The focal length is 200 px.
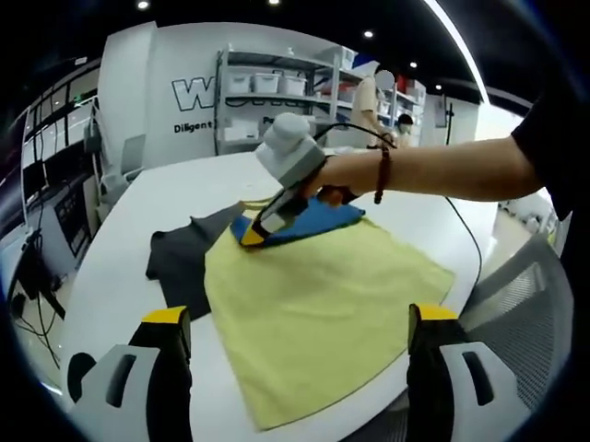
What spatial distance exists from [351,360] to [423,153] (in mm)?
255

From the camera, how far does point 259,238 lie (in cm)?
27.7

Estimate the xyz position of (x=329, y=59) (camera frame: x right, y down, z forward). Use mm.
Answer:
(448, -2395, 2140)

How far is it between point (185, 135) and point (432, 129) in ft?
17.168

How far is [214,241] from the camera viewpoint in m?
0.323

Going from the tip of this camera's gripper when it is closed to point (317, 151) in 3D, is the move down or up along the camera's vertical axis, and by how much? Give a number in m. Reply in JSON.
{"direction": "up", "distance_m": 0.130}

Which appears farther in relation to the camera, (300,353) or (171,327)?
(300,353)

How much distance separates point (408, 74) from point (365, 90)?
370.4 cm

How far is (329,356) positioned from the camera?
16.6 cm

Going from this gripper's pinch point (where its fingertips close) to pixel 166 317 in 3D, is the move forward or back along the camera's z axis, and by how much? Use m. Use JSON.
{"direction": "back", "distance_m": 0.049}

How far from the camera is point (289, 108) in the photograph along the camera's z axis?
8.825 feet

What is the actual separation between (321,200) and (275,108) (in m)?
2.878

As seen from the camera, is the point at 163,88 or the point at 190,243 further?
the point at 163,88

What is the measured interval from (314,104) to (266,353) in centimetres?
336.6

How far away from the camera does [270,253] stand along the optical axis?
0.308 metres

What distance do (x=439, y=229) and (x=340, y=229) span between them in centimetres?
27.7

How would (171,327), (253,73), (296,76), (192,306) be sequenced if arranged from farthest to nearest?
(296,76) > (253,73) > (192,306) > (171,327)

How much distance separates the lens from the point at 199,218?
37.7cm

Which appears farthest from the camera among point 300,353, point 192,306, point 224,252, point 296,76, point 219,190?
point 296,76

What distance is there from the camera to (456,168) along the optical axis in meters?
0.177

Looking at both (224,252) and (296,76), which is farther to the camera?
(296,76)

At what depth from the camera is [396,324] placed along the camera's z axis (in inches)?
7.77

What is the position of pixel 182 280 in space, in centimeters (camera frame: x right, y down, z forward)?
(-16.9, 8.6, 23.6)

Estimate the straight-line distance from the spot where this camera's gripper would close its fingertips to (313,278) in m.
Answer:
0.149

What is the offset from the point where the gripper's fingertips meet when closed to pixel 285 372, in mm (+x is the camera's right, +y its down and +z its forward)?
(-11, 98, 25)

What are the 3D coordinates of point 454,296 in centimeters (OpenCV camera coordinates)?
(25.2, 12.3, 22.4)

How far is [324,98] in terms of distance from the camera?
2.396 metres
